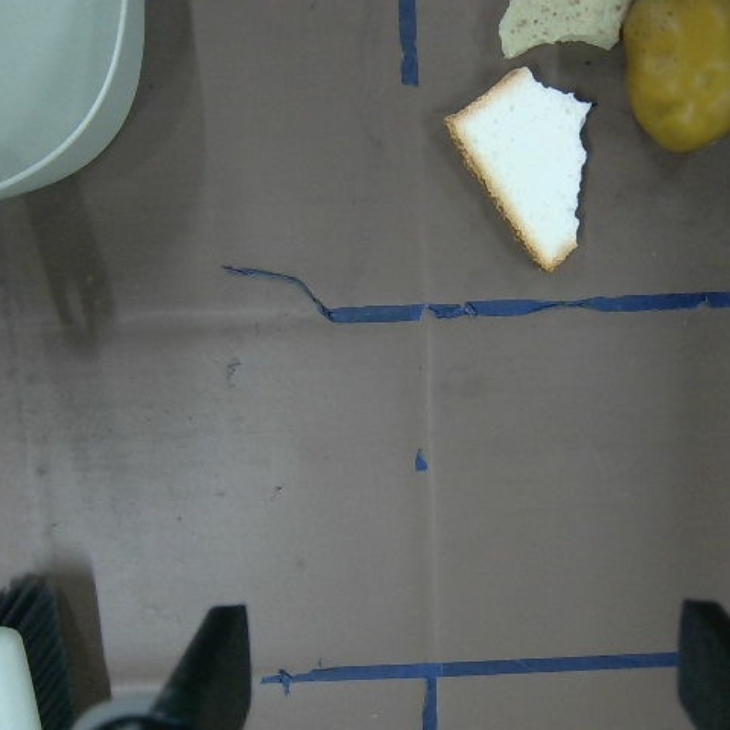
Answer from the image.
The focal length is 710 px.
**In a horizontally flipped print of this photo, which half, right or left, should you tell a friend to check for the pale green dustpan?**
right

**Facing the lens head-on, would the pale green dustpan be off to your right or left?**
right

